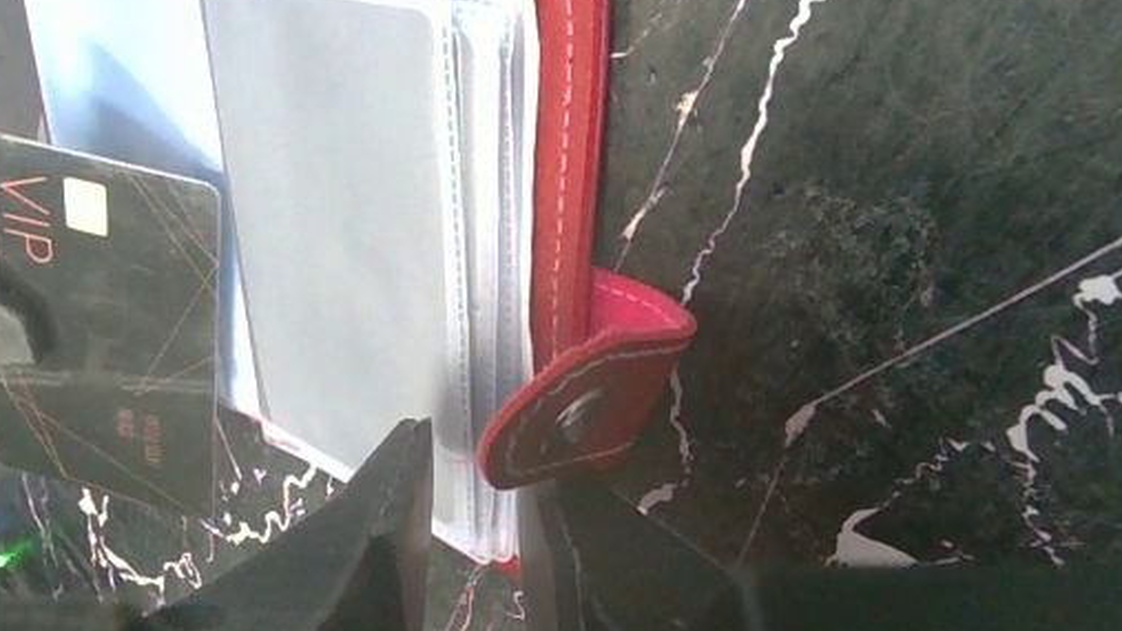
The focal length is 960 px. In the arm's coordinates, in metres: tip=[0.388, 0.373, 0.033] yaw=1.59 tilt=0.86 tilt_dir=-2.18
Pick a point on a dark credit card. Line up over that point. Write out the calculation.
Dark credit card: pixel (89, 226)
Spot straight below the gripper: (485, 429)
Offset right in the picture: about -0.088 m
Offset up in the picture: about 0.018 m
Picture right, in the arm's axes = (cos(yaw), sin(yaw)) = (cos(1.59), sin(1.59)) = (-0.019, 1.000)
Picture up, in the arm's axes = (-sin(yaw), cos(yaw)) = (-1.000, -0.019)
Move = offset right * picture right + offset up * picture up = -0.088 * (-0.019, 1.000) + 0.018 * (-1.000, -0.019) = (-0.016, -0.088) m
Goal = tip + move = (0.388, 0.373) + (-0.016, -0.088) = (0.372, 0.285) m
Distance to move = sqrt((-0.016)^2 + (-0.088)^2) = 0.089 m
Lined up before the move (within 0.02 m)? 0.089 >= 0.02, so no
